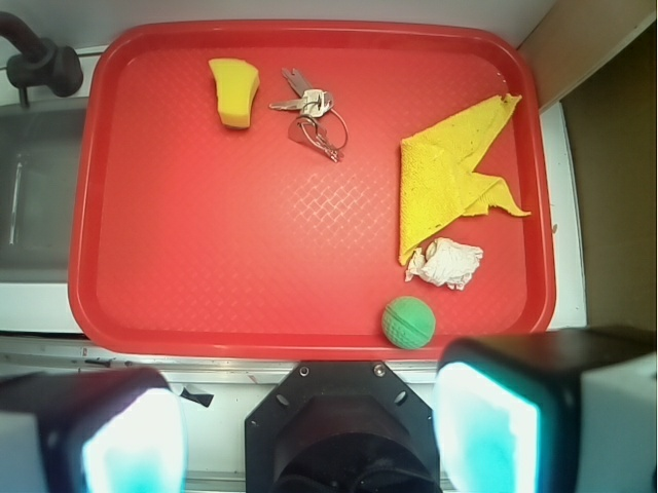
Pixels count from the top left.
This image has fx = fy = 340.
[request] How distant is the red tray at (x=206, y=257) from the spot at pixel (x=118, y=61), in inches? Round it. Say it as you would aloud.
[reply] eight inches
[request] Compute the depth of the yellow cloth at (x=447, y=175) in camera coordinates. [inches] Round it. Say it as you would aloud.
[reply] ten inches
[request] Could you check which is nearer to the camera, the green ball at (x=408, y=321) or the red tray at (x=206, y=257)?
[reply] the green ball
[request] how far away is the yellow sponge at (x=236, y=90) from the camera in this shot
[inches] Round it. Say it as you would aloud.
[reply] eleven inches
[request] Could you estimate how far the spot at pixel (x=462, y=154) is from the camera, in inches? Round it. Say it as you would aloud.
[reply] eleven inches
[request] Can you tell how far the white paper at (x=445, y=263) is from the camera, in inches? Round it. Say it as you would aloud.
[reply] ten inches
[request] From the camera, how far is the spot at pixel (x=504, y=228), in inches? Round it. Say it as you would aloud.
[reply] eleven inches
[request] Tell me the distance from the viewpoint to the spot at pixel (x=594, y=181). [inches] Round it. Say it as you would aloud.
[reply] eleven inches
